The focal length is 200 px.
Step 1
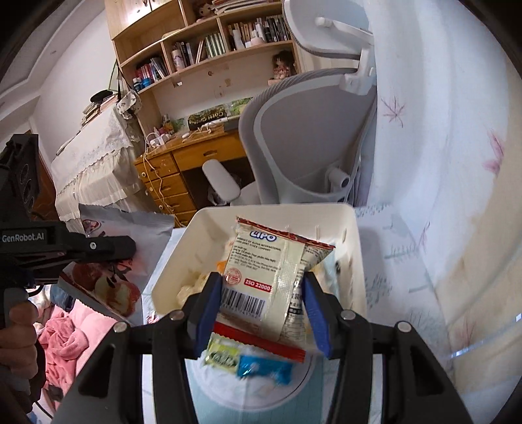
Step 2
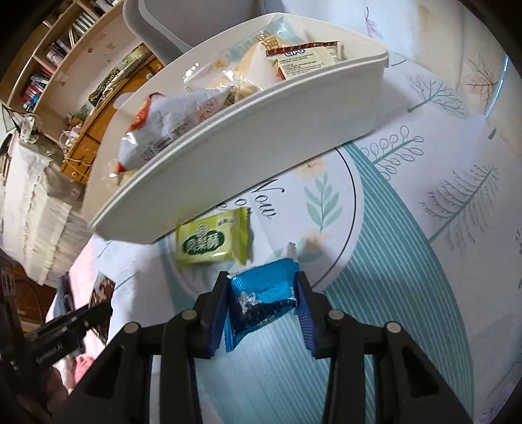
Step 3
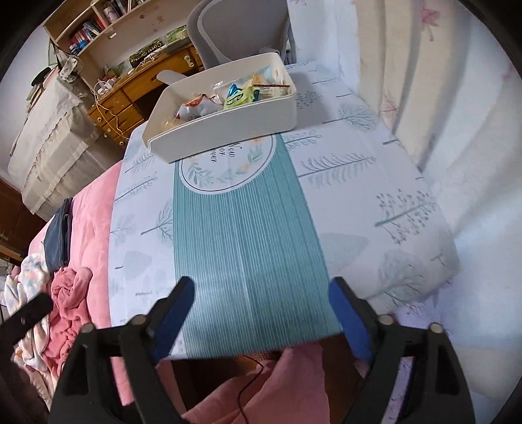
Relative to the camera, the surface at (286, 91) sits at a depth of 31 centimetres.
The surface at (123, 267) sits 33 centimetres from the camera.
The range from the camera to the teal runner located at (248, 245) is 29 centimetres.
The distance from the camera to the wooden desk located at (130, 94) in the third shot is 86 centimetres.
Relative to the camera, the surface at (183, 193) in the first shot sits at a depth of 128 centimetres.
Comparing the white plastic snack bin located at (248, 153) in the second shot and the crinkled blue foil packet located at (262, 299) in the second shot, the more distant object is the white plastic snack bin.
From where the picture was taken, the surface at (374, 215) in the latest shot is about 26 centimetres away.
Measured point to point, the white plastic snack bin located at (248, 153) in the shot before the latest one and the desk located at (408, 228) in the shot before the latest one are 14 centimetres apart.
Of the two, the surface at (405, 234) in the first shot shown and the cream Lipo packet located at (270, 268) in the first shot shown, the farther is the surface at (405, 234) in the first shot shown.
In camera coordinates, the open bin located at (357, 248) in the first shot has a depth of 27 centimetres.
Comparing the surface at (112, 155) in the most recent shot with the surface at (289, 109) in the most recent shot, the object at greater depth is the surface at (112, 155) in the most recent shot.
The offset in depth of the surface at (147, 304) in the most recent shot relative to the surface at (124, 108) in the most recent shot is -64 centimetres.
